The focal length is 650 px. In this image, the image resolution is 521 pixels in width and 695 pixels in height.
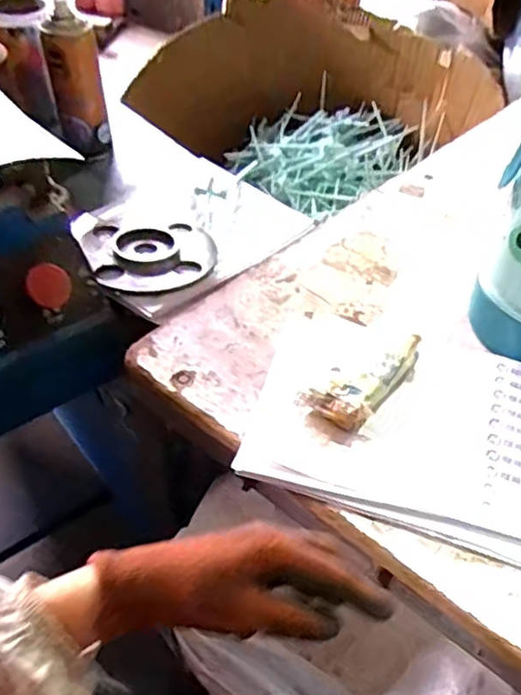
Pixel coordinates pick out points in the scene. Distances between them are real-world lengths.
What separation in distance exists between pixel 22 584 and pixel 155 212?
55.9cm

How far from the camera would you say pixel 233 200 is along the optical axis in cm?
84.8

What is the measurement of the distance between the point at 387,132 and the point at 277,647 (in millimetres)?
1000

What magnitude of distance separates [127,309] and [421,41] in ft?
2.860

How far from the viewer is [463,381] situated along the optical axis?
0.600m

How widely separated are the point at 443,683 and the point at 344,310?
39.2 cm

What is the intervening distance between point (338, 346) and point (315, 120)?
2.737ft

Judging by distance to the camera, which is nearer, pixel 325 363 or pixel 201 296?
pixel 325 363

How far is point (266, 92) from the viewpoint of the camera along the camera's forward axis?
1.344 meters

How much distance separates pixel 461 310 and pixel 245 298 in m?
0.237

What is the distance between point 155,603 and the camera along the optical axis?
0.334 m

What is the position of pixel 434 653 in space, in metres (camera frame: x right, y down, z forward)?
(0.177, 0.312, 0.615)

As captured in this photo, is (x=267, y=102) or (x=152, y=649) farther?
(x=267, y=102)

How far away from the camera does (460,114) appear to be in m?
1.270

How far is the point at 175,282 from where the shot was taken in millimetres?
712

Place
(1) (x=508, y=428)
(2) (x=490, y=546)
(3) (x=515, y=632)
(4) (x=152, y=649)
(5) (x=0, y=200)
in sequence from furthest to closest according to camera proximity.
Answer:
(4) (x=152, y=649), (5) (x=0, y=200), (1) (x=508, y=428), (2) (x=490, y=546), (3) (x=515, y=632)

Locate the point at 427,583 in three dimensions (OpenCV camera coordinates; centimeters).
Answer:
(12.6, 17.8, 46.3)

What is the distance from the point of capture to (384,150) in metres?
1.294

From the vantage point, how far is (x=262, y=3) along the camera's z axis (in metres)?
1.278

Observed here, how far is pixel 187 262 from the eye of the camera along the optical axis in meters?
0.739

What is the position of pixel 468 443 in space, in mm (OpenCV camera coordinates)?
(182, 84, 546)

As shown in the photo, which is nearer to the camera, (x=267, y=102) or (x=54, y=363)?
(x=54, y=363)

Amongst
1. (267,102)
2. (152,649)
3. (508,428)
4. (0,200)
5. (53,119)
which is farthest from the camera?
(267,102)
